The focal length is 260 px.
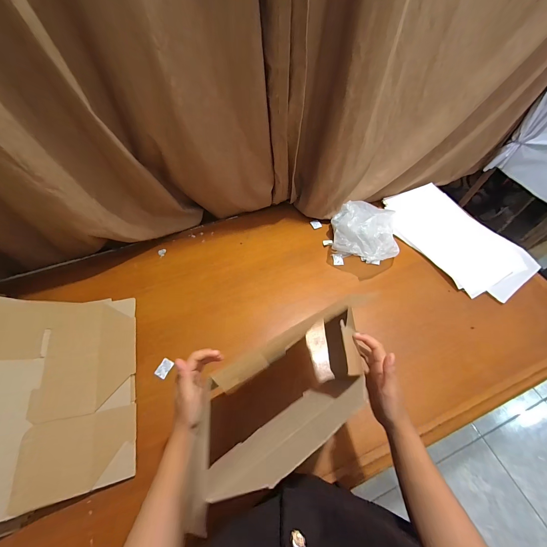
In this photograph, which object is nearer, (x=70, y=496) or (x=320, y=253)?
(x=70, y=496)

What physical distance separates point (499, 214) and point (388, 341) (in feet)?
4.706

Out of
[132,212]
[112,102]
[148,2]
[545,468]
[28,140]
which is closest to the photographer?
[148,2]

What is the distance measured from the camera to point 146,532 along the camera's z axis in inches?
11.88

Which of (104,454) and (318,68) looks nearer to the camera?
(104,454)

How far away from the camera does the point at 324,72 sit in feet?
1.877

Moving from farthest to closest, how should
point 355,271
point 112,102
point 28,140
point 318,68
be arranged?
point 355,271, point 318,68, point 112,102, point 28,140

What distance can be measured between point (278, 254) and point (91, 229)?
488mm

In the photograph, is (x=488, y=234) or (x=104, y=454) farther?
(x=488, y=234)

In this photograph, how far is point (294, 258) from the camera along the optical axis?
0.793 metres

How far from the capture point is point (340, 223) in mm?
752

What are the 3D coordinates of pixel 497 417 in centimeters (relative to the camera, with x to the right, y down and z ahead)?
(105.6, 67.9, 121.3)

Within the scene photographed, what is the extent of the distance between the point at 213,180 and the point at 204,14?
331 millimetres

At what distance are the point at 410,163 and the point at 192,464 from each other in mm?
928

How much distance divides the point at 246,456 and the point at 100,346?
0.474 metres

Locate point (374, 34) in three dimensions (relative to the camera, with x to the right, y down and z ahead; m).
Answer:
(0.188, -0.441, 0.476)

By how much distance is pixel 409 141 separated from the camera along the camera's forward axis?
75.1 centimetres

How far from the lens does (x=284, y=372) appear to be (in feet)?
2.075

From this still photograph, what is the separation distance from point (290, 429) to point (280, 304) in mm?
362

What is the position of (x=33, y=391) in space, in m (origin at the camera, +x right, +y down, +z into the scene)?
(-0.491, 0.241, 0.528)

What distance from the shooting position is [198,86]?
504 millimetres

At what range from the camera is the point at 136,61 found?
0.439 m

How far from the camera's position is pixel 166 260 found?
780 millimetres
